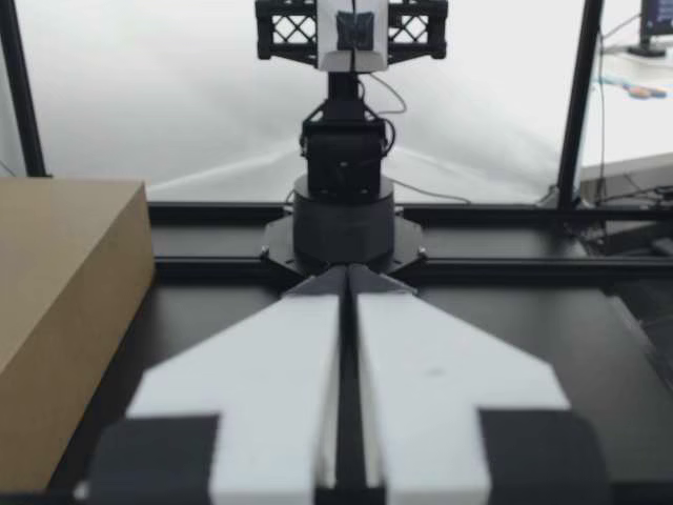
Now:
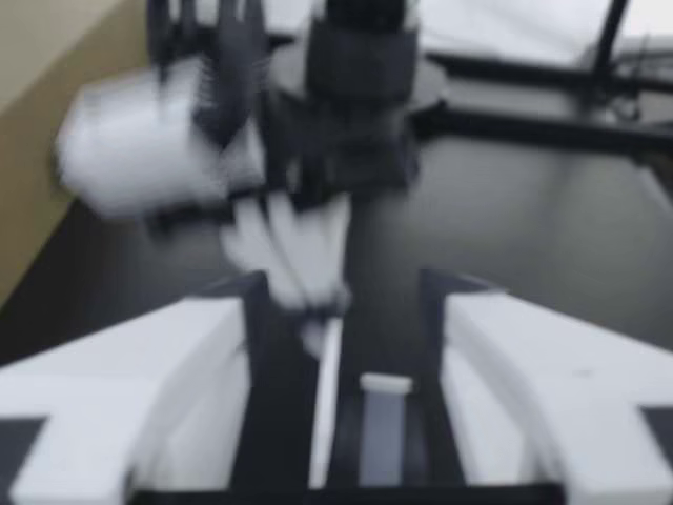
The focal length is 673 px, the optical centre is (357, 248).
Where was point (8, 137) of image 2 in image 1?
[37, 356]
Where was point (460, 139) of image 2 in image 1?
[442, 290]
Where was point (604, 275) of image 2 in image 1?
[588, 410]
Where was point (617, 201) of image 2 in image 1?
[594, 333]
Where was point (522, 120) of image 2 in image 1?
[497, 265]
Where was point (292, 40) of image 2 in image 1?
[282, 211]
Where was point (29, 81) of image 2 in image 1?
[53, 303]
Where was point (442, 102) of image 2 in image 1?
[422, 257]
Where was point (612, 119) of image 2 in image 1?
[581, 251]
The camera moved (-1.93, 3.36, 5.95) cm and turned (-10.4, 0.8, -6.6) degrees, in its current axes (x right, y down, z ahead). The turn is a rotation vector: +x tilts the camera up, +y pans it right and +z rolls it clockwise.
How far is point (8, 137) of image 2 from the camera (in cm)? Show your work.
Match in image 1: (37, 356)
Lens distortion: small
Corrected for the turn = (37, 356) rotated by (10.4, -0.8, 6.6) degrees = (25, 196)
Disparity in y = 196 - 137 = 59 px
Pixels from centre = 196 - 248 = -52 px
Depth = (focal length * move down - pixels from centre * move ahead) / disparity = (673 * 3.36 - (-52) * 5.95) / 59 = (2261.28 - (-309.4)) / 59 = 2570.68 / 59 = 43.6 cm
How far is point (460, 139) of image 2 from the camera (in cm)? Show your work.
Match in image 1: (442, 290)
Lens distortion: small
Corrected for the turn = (442, 290) rotated by (10.4, -0.8, 6.6) degrees = (434, 177)
Disparity in y = 177 - 139 = 38 px
Pixels from centre = 177 - 248 = -71 px
Depth = (focal length * move down - pixels from centre * move ahead) / disparity = (673 * 3.36 - (-71) * 5.95) / 38 = (2261.28 - (-422.45)) / 38 = 2683.73 / 38 = 70.6 cm
